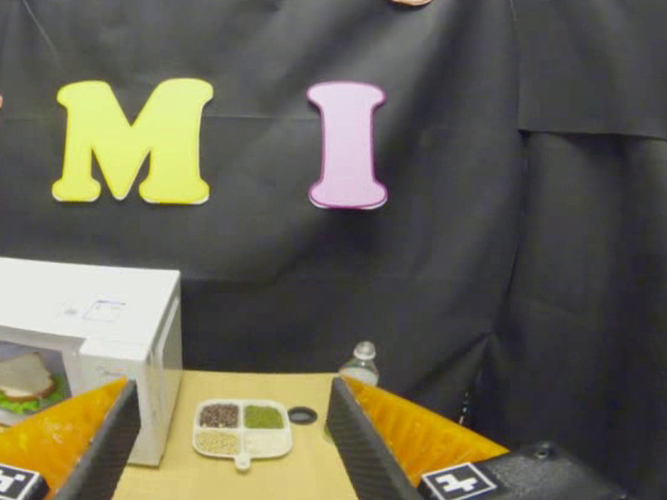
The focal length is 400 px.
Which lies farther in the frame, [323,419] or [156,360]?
[323,419]

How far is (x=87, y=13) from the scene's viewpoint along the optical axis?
0.59 meters

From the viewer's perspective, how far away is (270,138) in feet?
2.50

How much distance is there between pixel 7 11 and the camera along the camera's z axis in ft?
1.63

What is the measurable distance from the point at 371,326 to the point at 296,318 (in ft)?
0.58

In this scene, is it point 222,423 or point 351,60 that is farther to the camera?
point 351,60

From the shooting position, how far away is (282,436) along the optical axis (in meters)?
0.56

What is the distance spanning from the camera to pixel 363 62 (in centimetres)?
75.1

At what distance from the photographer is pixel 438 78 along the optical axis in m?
0.77

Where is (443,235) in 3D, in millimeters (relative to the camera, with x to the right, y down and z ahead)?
(250, -34, 847)

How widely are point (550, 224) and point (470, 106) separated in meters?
0.34

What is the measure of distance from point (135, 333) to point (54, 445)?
0.37 m

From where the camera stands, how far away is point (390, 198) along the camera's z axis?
0.82 meters

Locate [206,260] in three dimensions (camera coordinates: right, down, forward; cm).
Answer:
(-26.5, 2.7, 78.4)

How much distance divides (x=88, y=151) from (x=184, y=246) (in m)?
0.32

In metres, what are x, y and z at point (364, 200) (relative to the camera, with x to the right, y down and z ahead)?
(0.068, -0.116, 0.809)

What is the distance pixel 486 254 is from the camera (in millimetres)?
862

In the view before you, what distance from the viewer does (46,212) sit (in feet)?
2.21

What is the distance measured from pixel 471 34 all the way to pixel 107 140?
2.939 feet

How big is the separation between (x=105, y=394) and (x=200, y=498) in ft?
1.45
